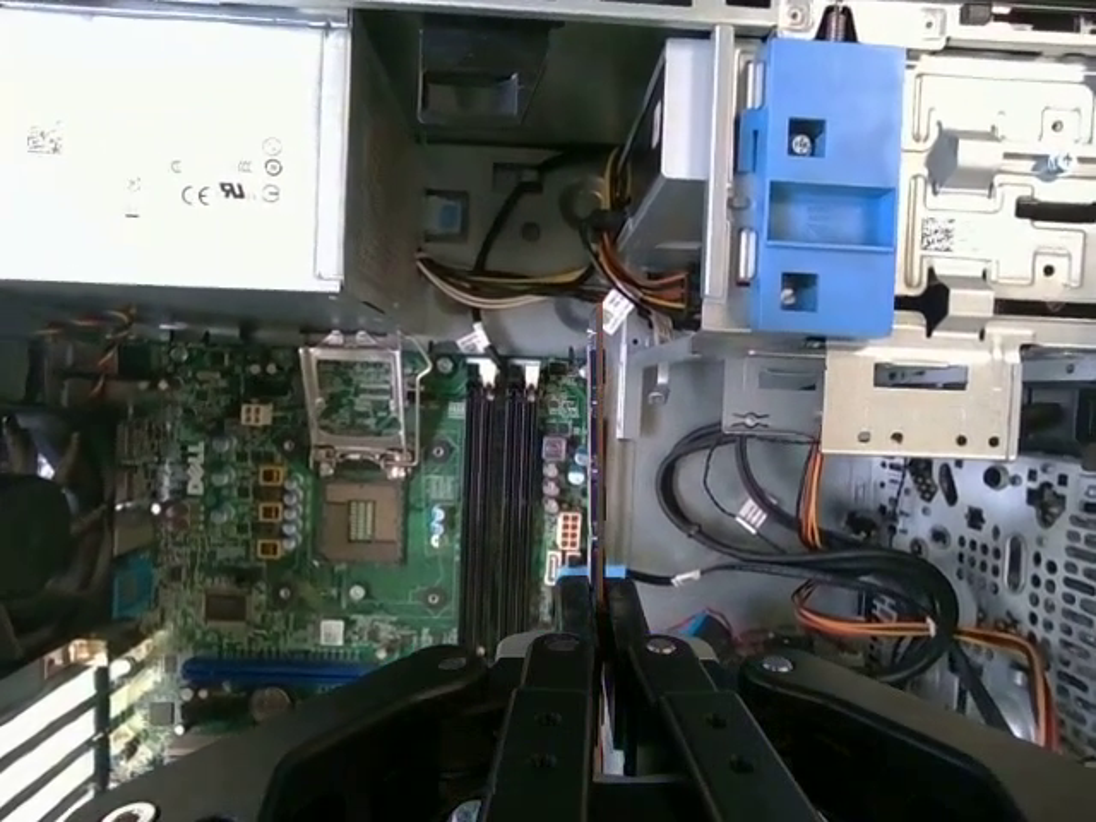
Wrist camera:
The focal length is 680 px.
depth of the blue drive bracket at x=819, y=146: 19.2 centimetres.
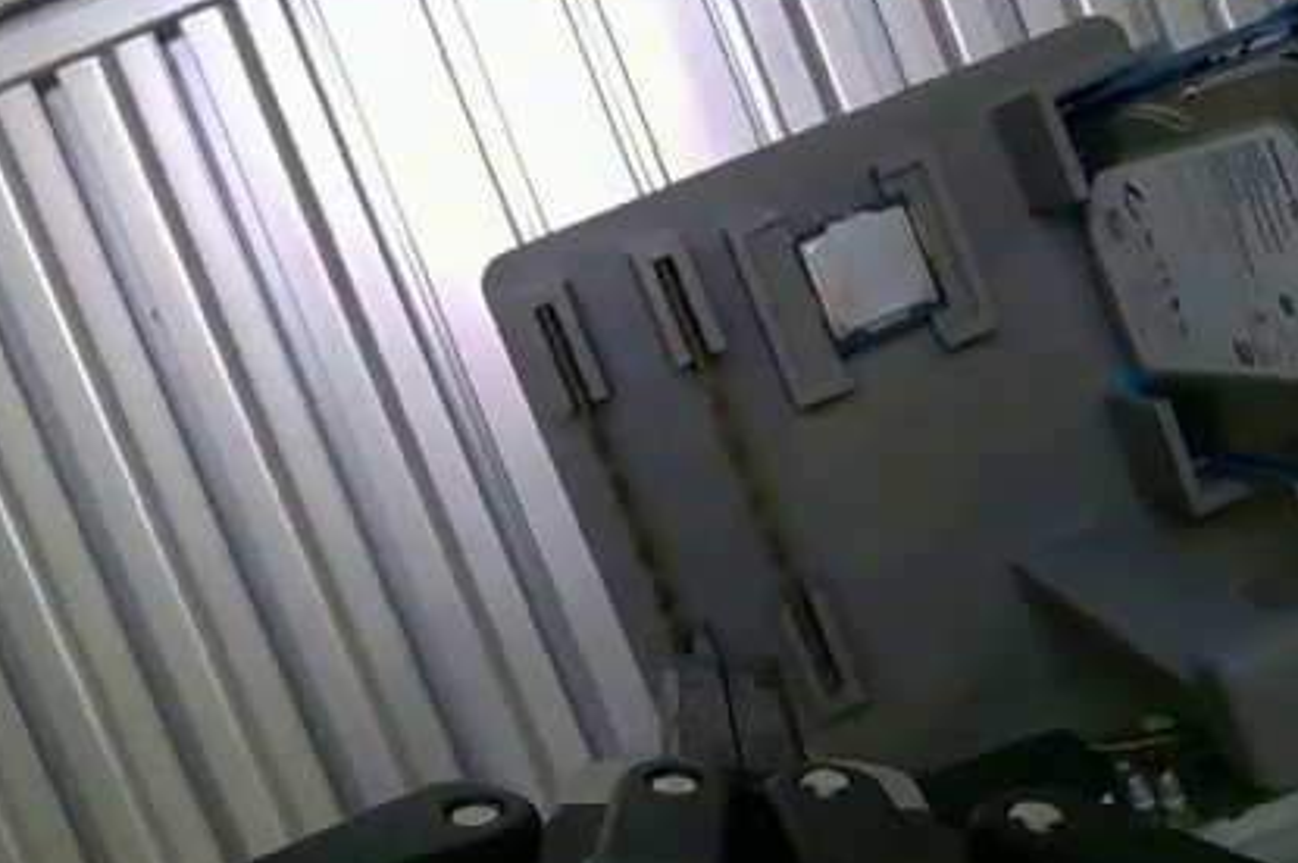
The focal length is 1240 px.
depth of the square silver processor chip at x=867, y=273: 35.5 centimetres.
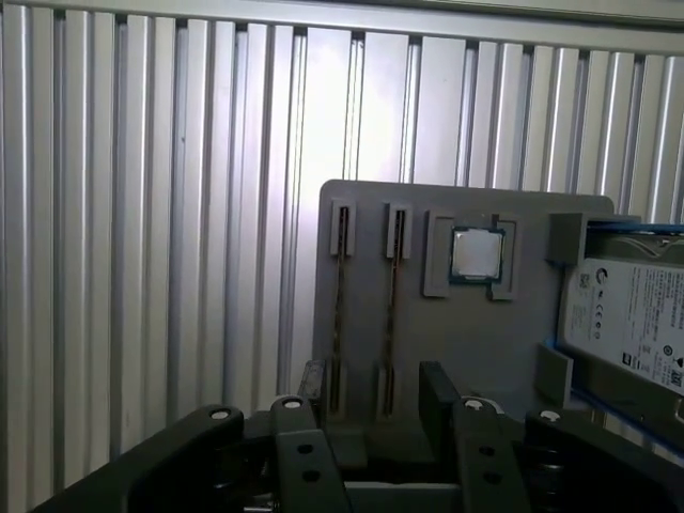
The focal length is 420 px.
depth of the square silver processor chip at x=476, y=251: 27.9 centimetres.
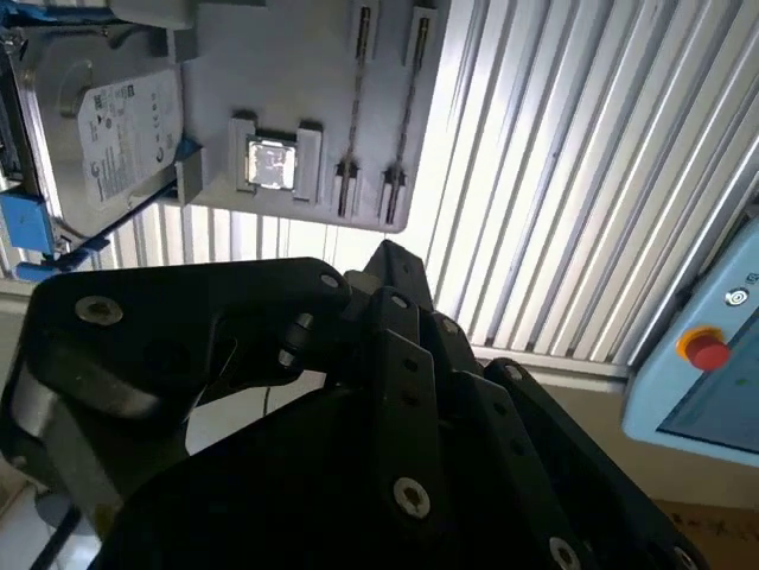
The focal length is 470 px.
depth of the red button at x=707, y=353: 38.4 centimetres.
